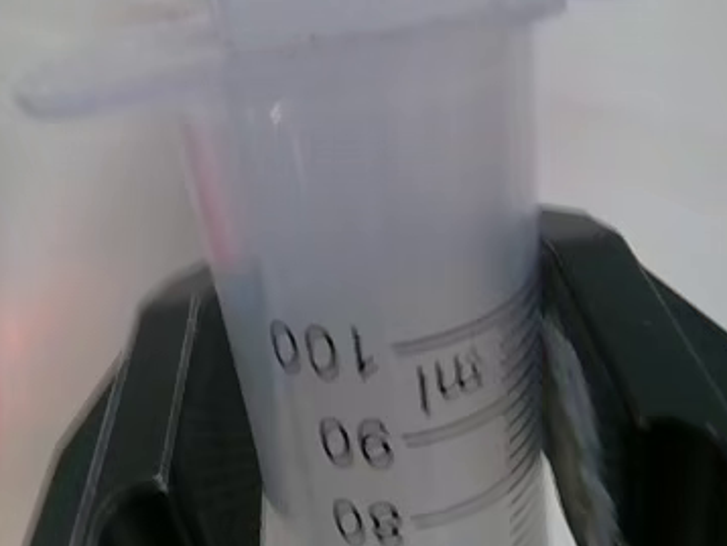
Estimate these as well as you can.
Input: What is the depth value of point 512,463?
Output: About 8.3 cm from the camera.
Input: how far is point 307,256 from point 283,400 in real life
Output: That's roughly 1.6 cm.
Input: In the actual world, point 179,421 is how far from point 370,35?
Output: Looks like 3.5 cm.
